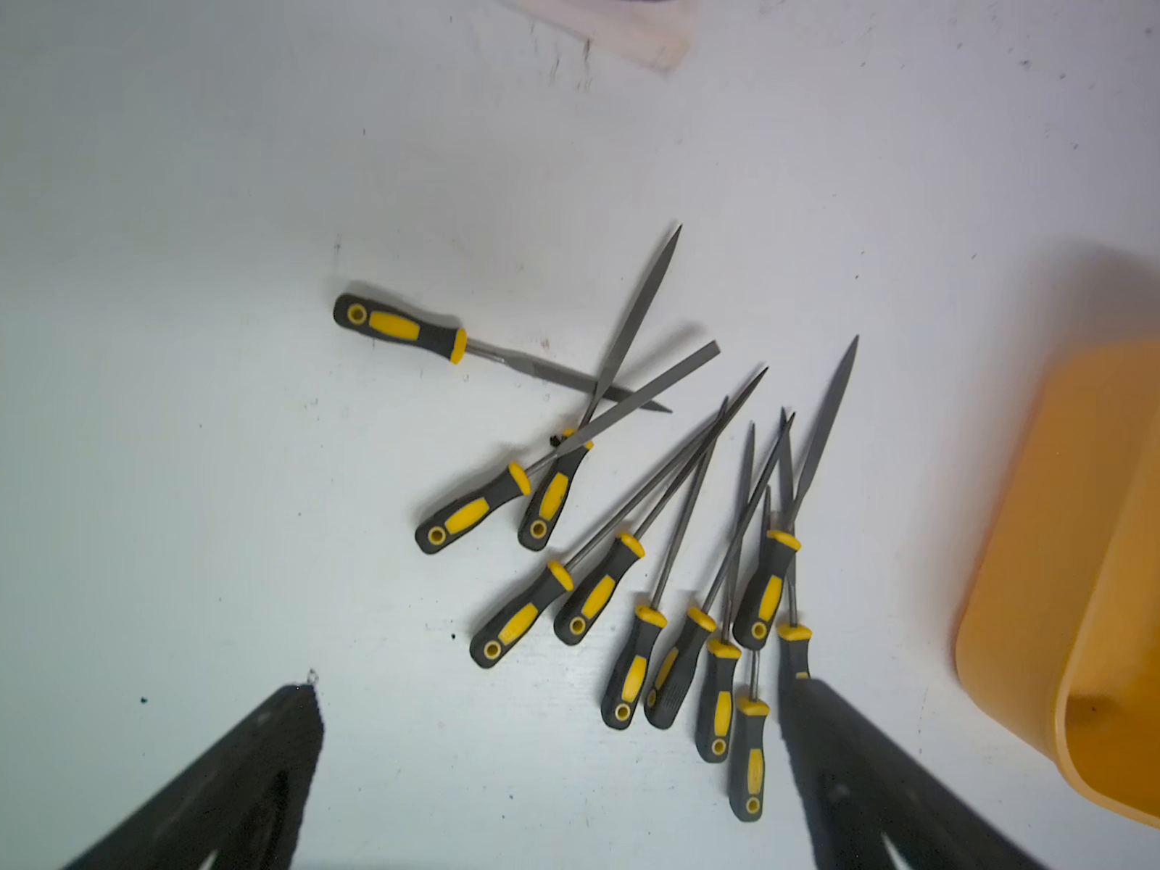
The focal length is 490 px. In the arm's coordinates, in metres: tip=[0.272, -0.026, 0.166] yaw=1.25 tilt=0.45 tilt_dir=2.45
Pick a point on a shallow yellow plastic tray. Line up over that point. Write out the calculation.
Shallow yellow plastic tray: at (1106, 654)
Spot straight below the gripper: (502, 516)
Gap right in the picture ≈ 0.398 m
Gap up in the picture ≈ -0.105 m
Picture right, in the arm's axes = (cos(yaw), sin(yaw)) = (cos(1.25), sin(1.25)) = (0.315, 0.949)
Picture up, in the arm's axes = (-sin(yaw), cos(yaw)) = (-0.949, 0.315)
Move = gap right × picture right + gap up × picture up = 0.398 × (0.315, 0.949) + (-0.105) × (-0.949, 0.315) = (0.225, 0.345) m
New position = tip + move = (0.272, -0.026) + (0.225, 0.345) = (0.497, 0.319) m
Distance to move = √(0.225² + 0.345²) = 0.412 m
Lined up already (within 0.02 m)? 0.412 ≥ 0.02, so no
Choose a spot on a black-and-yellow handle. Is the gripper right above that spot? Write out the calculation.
Black-and-yellow handle: at (512, 623)
Spot straight below the gripper: (502, 516)
Gap right in the picture ≈ 0.003 m
Gap up in the picture ≈ -0.048 m
Picture right, in the arm's axes = (cos(yaw), sin(yaw)) = (cos(1.25), sin(1.25)) = (0.315, 0.949)
Picture up, in the arm's axes = (-sin(yaw), cos(yaw)) = (-0.949, 0.315)
Move = gap right × picture right + gap up × picture up = 0.003 × (0.315, 0.949) + (-0.048) × (-0.949, 0.315) = (0.046, -0.012) m
New position = tip + move = (0.272, -0.026) + (0.046, -0.012) = (0.318, -0.038) m
Distance to move = √(0.046² + (-0.012)²) = 0.048 m
Lined up (within 0.02 m)? 0.048 ≥ 0.02, so no
